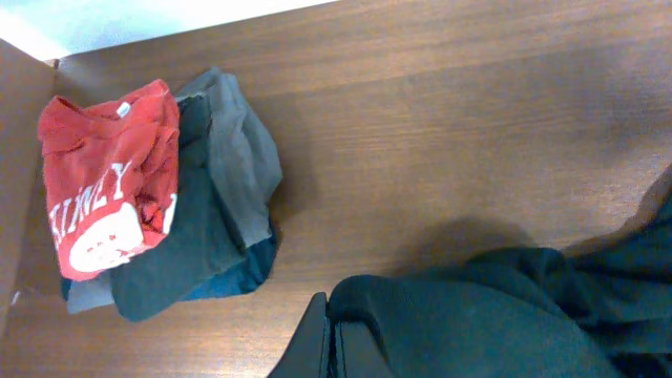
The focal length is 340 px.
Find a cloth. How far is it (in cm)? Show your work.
Location: (108, 141)
Endpoints: (47, 189), (177, 173)
Apparent size = √((177 − 47)² + (189 − 173)²) = 131 px
Real size ≈ 14.1 cm
Depth = focal length × real size / apparent size = 340 × 14.1 / 131 = 36.6 cm
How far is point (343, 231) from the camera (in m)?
0.433
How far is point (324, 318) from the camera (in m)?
0.076
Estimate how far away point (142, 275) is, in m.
0.363
